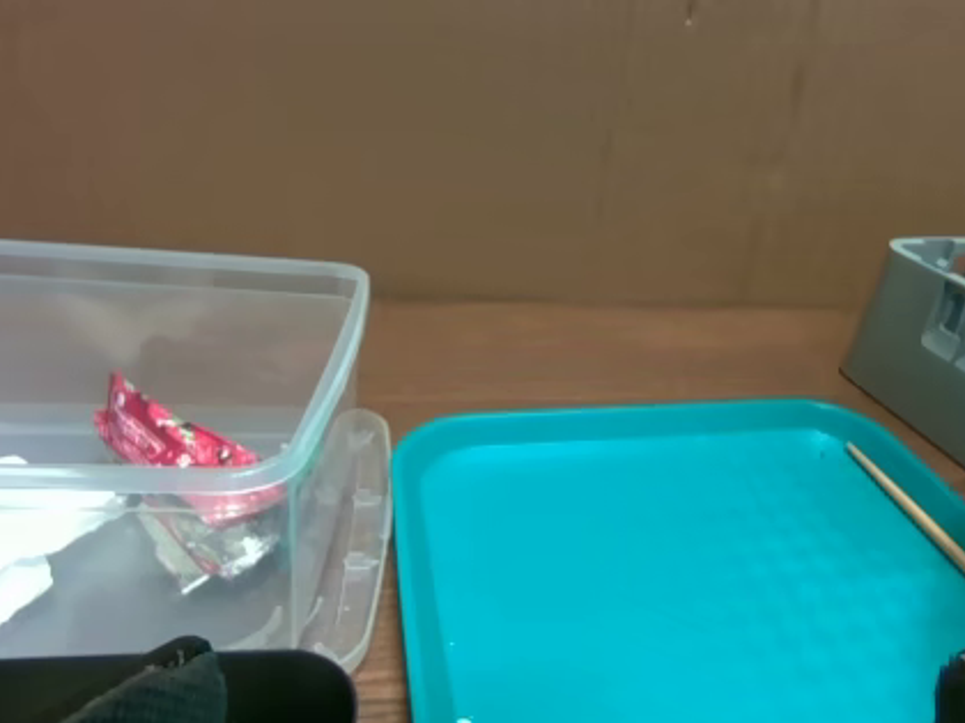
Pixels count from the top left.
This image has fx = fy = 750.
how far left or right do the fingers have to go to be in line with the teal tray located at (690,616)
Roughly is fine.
47 mm right
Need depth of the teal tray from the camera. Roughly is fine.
331 mm
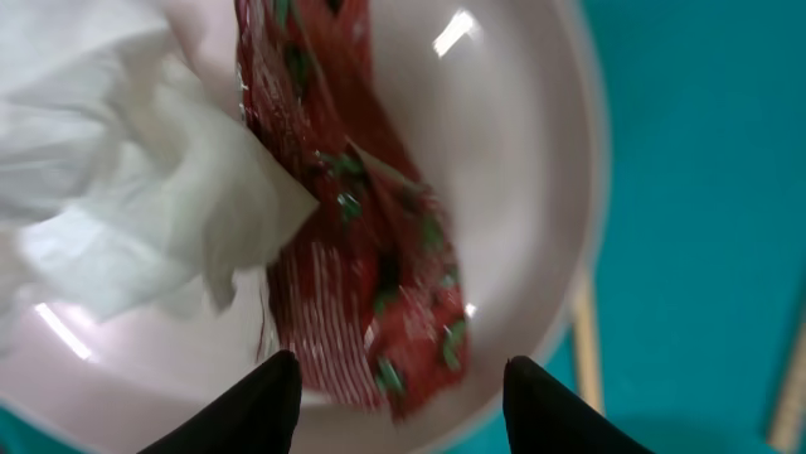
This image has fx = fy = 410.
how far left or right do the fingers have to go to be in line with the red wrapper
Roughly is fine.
10 mm left
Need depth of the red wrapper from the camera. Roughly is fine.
121 mm
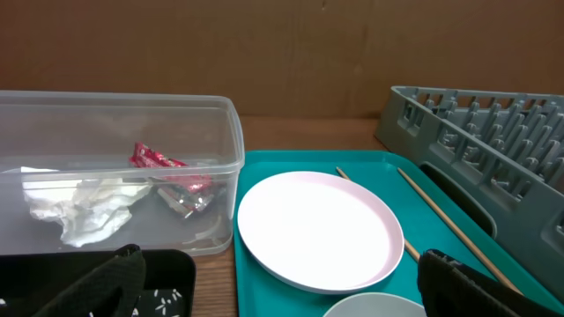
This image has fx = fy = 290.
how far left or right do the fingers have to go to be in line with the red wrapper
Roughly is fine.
171 mm left
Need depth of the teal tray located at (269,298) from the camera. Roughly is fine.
257 mm
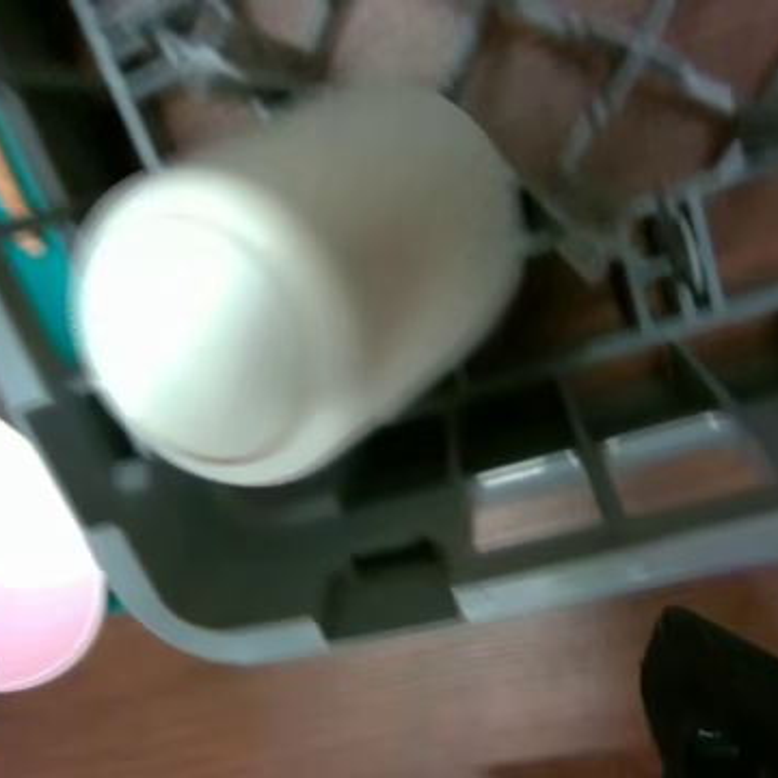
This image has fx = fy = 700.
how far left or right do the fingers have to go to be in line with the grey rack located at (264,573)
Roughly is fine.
11 mm left
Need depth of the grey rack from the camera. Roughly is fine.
167 mm
